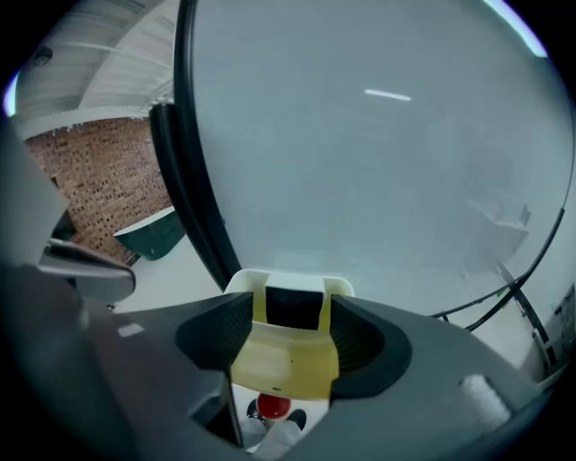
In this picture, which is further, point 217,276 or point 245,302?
point 217,276

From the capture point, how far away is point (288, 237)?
4.29 inches

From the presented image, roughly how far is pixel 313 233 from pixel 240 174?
0.069 meters

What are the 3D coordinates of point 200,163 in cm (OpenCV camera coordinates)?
(-6.4, -4.7, 8.3)

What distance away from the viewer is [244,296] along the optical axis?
85mm

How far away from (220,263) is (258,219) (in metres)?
0.067

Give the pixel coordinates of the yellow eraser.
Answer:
[287,358]

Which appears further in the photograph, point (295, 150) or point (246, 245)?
point (246, 245)

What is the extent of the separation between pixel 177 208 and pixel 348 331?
5.86 inches

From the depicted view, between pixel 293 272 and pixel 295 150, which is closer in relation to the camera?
pixel 295 150

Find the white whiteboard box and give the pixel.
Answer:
(335,284)

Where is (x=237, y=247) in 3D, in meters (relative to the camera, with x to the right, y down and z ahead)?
(-0.048, 0.017, 0.120)

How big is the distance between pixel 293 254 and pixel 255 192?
0.061 meters

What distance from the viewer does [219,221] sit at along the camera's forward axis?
0.107 m

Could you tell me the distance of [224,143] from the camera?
7.5 centimetres

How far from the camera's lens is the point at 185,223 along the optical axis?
101 mm

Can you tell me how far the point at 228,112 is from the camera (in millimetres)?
64

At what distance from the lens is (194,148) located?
3.04 inches

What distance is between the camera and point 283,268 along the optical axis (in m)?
0.130
